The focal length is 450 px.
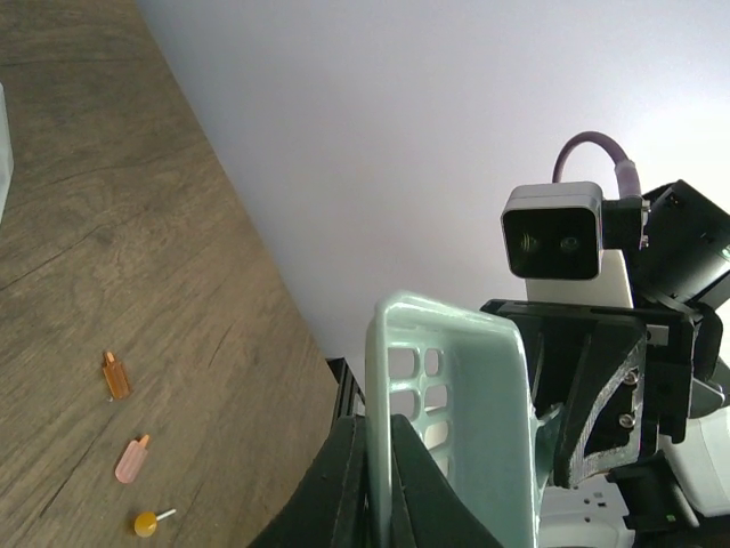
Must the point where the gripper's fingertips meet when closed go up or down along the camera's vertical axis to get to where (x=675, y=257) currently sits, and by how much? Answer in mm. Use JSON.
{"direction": "up", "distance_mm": 47}

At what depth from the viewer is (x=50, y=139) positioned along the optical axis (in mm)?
334

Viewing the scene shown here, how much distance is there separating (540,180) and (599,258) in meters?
0.453

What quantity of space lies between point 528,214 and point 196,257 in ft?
1.207

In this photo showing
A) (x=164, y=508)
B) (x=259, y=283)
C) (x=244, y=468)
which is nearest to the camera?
(x=164, y=508)

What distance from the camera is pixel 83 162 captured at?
0.358m

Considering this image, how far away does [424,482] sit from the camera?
0.063 m

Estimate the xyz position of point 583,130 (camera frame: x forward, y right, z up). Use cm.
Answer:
(58.0, 28.0, 19.2)

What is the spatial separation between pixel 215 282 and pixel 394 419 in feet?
1.431

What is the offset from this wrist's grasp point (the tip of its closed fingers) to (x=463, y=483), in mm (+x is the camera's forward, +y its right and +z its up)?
(40, 28, -28)

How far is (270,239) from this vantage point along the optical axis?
2.247ft

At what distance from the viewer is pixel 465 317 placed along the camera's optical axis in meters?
0.122

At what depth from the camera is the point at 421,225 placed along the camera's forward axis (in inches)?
26.24

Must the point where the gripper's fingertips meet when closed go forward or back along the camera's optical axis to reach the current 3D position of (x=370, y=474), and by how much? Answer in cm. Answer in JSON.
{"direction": "back", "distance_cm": 2.0}

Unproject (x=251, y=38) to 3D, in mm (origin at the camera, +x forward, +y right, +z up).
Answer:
(552, -147, 299)

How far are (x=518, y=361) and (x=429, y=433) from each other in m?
0.034

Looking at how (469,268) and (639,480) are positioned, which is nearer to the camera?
(639,480)

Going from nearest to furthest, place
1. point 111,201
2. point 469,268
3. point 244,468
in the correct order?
point 111,201, point 244,468, point 469,268

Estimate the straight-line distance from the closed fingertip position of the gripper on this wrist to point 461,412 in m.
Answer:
0.051

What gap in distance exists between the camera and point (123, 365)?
1.107ft

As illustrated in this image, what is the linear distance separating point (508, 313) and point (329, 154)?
0.450 meters

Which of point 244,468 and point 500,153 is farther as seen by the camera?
point 500,153

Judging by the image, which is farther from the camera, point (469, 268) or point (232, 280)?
point (469, 268)

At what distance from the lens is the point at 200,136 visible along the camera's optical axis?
21.51 inches

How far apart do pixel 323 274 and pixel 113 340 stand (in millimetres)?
401

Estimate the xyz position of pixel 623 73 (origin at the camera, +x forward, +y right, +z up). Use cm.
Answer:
(54.4, 31.2, 25.1)

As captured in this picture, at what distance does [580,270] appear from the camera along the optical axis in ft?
0.688
